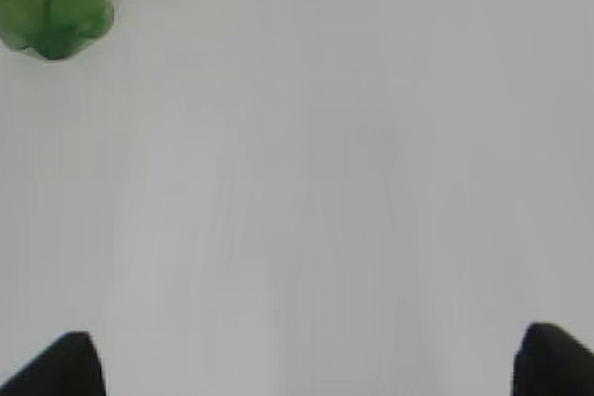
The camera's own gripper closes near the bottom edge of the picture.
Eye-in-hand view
How far does the arm still need to advance before the fingertips are even with the bottle at pixel (48, 3)? -> About 29.1 centimetres.
Is the tool tip left of the bottle at pixel (48, 3)? (Y/N) -> N.
In the image seen by the wrist camera, must the arm shift upward or downward to aim at the bottle at pixel (48, 3)? -> Up.
